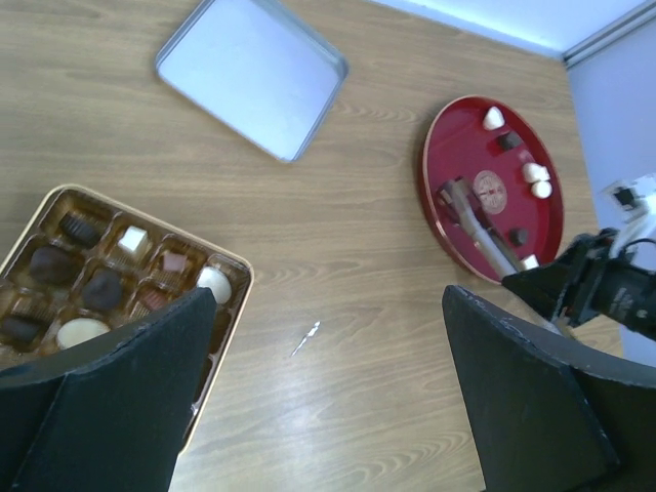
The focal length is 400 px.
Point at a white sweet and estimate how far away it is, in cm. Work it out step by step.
Position in the image: (210, 277)
Edges: (201, 271), (230, 297)
Apparent span = sqrt((230 - 201)**2 + (297 - 271)**2) = 39 px
Real span ~ 3.7 cm
Distance from the camera = focal length * real span / apparent span = 400 * 3.7 / 39 = 37.9 cm
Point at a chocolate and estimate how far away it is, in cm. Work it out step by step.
Position in the image: (104, 291)
Edges: (102, 270), (102, 311)
Apparent span = 311 - 270 = 41 px
Real span ~ 3.5 cm
Distance from the camera = focal length * real span / apparent span = 400 * 3.5 / 41 = 34.1 cm
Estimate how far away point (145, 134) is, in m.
0.411
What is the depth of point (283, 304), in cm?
44.6
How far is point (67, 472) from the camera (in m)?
0.070
